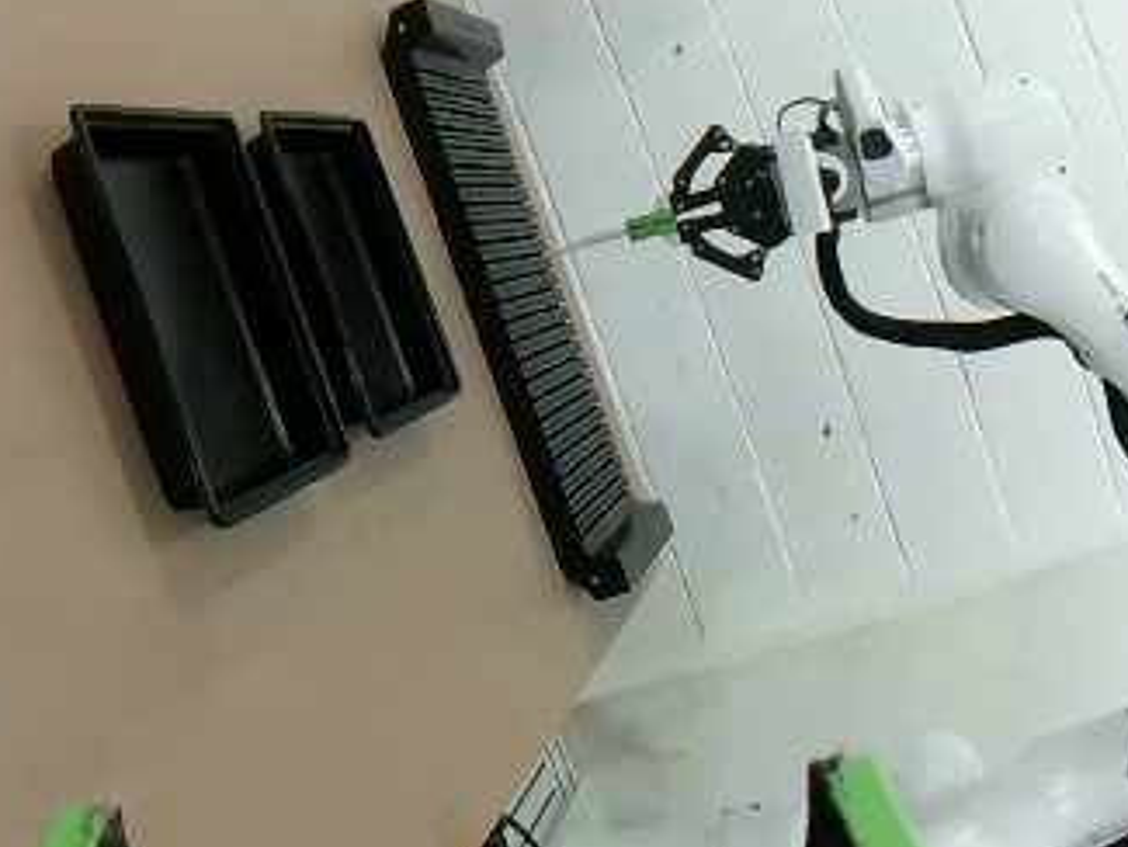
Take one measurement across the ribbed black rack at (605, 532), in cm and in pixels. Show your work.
True size: about 47.1 cm
Opposite edges: (423, 1), (630, 587)
Size in the image = sqrt((630 - 423)^2 + (587 - 1)^2) = 621 px
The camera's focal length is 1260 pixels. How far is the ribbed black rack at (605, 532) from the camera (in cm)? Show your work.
Distance = focal length * true size / size in the image = 1260 * 47.1 / 621 = 95.6 cm
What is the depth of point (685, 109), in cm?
202.9
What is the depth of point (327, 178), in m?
0.754
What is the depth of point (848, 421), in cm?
205.1
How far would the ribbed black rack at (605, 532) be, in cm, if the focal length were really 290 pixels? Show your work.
Distance = focal length * true size / size in the image = 290 * 47.1 / 621 = 22.0 cm
